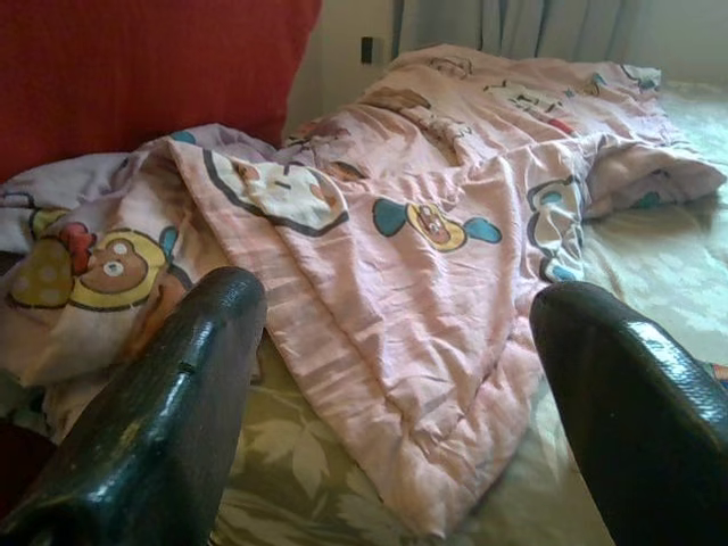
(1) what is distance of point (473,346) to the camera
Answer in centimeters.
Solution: 39.7 centimeters.
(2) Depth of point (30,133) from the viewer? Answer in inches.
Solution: 17.3 inches.
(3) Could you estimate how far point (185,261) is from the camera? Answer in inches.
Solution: 15.1 inches.
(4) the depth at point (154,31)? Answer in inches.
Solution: 18.9 inches.
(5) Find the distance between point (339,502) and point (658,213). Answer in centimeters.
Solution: 60.5 centimeters.
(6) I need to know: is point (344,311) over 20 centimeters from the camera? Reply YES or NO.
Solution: YES.
